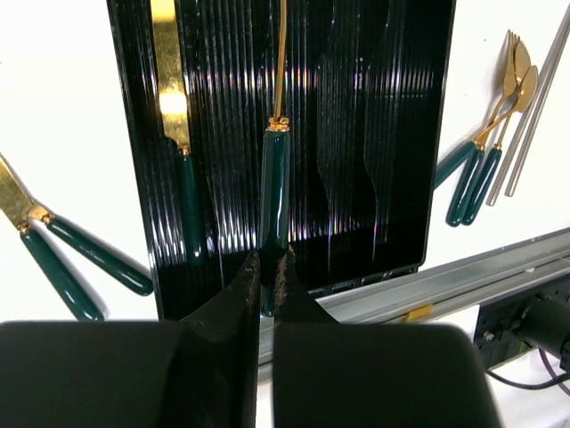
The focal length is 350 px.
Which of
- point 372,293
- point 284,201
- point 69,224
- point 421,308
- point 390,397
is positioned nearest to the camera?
point 390,397

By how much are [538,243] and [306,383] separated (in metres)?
0.53

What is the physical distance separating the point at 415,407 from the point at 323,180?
0.26 m

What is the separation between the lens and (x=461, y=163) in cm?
34.8

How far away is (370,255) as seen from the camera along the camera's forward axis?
305mm

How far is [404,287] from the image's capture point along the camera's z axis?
0.37 meters

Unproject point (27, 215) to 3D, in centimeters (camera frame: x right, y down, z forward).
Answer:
(-16.0, -0.1, 21.4)

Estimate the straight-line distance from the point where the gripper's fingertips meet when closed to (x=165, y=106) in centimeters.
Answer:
13.2

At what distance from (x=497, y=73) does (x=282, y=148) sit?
302 mm

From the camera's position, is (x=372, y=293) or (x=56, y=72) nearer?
(x=56, y=72)

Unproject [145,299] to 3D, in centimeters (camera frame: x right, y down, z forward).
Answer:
(-10.6, 6.2, 26.4)

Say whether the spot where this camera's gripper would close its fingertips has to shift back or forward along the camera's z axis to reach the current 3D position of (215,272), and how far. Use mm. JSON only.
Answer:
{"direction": "forward", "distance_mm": 117}

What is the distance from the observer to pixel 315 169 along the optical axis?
0.921ft

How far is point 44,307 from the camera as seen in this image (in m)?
0.24

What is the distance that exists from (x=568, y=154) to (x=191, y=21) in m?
0.45

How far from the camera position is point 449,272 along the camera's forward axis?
1.292 ft

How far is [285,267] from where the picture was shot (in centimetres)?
12.0

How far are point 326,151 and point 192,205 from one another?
11.3cm

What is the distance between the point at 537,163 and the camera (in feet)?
1.30

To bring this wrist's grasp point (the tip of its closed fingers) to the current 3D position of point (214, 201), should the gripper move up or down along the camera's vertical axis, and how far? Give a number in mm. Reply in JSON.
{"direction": "up", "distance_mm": 28}

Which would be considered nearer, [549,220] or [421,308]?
[421,308]

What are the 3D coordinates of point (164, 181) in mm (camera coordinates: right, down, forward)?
(-82, -24, 236)

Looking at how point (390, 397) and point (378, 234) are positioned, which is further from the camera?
point (378, 234)

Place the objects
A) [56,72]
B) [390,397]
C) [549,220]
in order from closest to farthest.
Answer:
[390,397] → [56,72] → [549,220]

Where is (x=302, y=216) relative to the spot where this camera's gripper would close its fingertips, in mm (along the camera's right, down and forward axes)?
(20, -18, 139)

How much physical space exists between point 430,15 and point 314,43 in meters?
0.09

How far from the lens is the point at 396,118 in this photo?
29.6 cm
